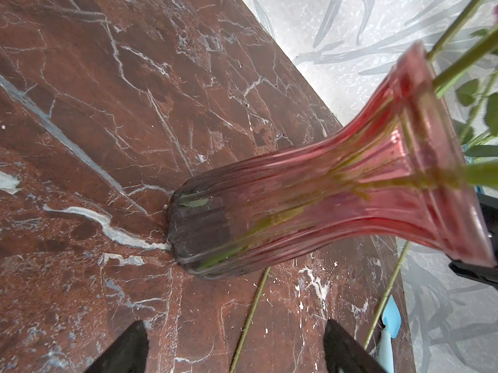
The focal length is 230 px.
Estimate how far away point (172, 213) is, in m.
0.213
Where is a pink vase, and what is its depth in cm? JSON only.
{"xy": [375, 180], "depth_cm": 9.9}
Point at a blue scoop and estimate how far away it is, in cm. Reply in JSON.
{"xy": [391, 319], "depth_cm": 53.1}
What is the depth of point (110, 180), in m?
0.209
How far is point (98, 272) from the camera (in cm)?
18.7
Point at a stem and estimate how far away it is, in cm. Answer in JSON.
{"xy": [264, 276], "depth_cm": 30.8}
